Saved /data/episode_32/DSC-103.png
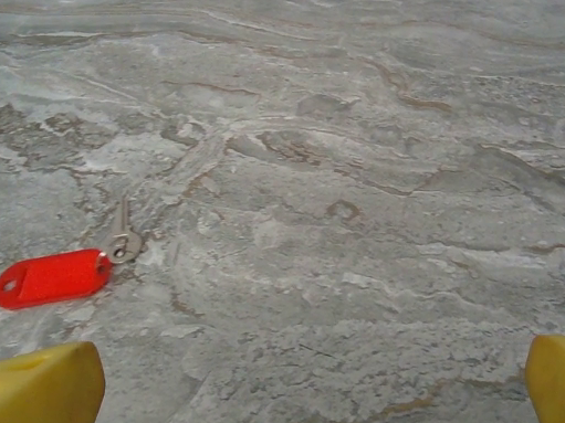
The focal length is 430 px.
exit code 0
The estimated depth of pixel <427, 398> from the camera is 15 cm.
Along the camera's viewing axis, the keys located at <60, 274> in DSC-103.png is 18 cm out.
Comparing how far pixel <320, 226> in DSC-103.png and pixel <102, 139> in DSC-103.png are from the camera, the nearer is pixel <320, 226> in DSC-103.png.
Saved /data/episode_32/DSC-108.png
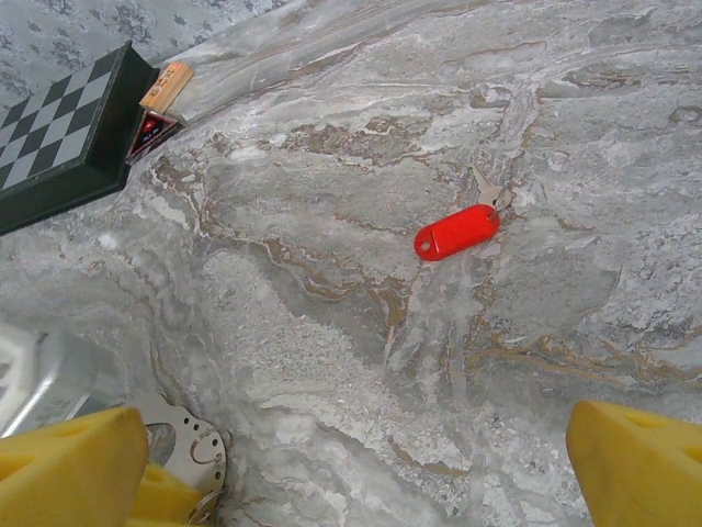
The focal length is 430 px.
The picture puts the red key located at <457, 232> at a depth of 23 cm.
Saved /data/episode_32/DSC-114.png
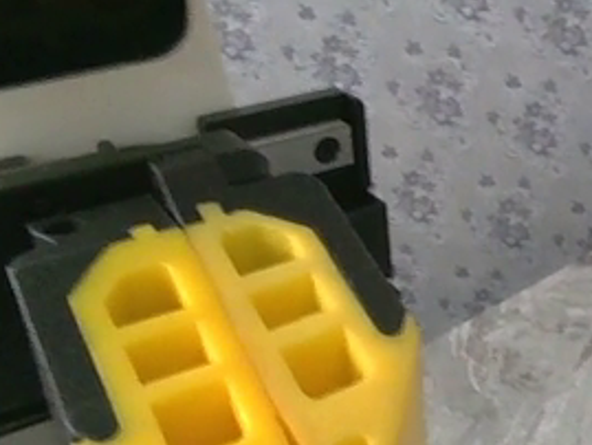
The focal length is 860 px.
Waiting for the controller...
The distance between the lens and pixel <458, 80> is 68 cm.
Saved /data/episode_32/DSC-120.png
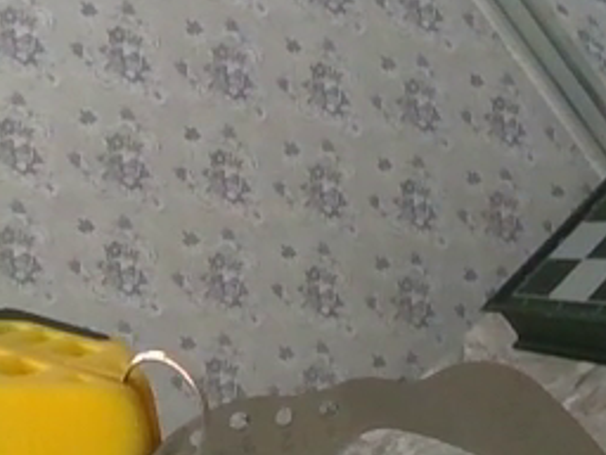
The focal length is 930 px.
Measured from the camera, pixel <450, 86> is 85 cm away.
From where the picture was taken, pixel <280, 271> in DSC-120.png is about 80 cm away.
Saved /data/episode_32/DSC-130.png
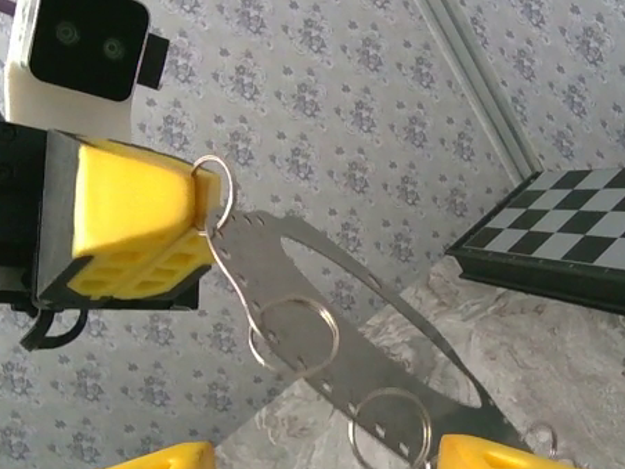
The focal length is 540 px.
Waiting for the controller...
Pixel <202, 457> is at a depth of 8 cm.
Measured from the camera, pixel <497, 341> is 55 cm away.
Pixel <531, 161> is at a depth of 85 cm.
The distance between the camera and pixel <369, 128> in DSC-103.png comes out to 23 cm.
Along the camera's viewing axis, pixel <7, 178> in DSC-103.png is 23 cm out.
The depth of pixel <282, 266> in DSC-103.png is 18 cm.
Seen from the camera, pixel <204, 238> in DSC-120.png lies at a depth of 77 cm.
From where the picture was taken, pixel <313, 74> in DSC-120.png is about 80 cm away.
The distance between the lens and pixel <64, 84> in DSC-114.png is 16 cm.
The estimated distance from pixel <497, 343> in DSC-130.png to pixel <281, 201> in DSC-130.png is 35 cm.
